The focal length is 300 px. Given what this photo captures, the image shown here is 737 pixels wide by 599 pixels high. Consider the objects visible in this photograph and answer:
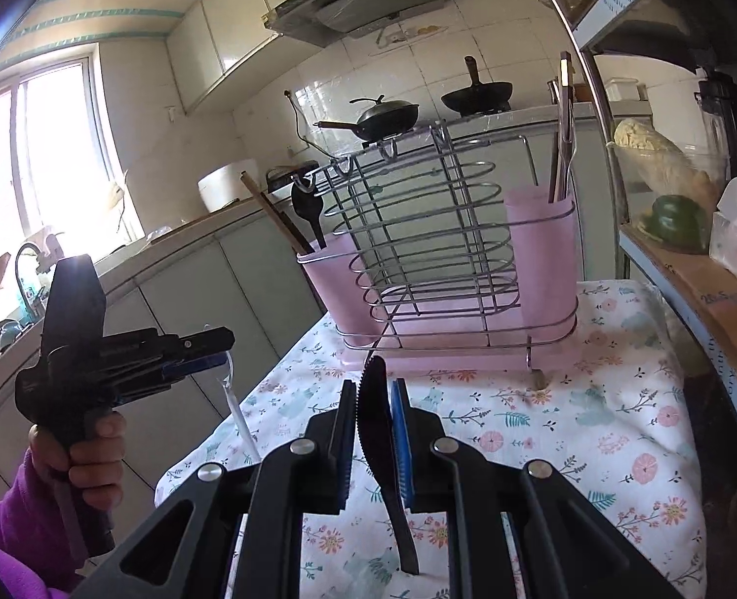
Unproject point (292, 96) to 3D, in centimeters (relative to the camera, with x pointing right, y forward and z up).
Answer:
(-46.3, 150.0, 123.0)

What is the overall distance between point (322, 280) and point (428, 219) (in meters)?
0.829

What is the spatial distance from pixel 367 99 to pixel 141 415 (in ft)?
5.341

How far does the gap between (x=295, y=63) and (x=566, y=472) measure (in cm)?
201.2

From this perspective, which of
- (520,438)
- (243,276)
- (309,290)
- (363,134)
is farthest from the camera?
(309,290)

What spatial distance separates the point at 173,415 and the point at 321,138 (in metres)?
1.576

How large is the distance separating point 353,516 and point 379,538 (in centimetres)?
3.1

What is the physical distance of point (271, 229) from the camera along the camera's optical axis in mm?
1231

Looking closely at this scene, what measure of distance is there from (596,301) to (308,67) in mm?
1848

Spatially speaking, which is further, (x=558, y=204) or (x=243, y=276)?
(x=243, y=276)

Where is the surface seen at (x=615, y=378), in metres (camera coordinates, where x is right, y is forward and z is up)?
(0.227, 0.203, -0.069)

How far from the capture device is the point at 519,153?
0.816 meters

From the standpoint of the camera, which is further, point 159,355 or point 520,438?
point 520,438

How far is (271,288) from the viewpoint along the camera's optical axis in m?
1.189

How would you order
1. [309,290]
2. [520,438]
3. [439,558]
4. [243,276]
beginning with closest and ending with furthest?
1. [439,558]
2. [520,438]
3. [243,276]
4. [309,290]

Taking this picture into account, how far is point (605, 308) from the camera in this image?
0.277 metres

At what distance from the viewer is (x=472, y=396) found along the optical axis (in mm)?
270

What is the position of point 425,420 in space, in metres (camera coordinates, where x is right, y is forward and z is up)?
(0.019, 0.094, -0.040)

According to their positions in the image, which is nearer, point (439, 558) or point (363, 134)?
point (439, 558)

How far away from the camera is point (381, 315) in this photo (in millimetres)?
351

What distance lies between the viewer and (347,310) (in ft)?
1.077

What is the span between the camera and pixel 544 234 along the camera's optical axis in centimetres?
19.2

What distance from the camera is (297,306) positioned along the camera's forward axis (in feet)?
4.326
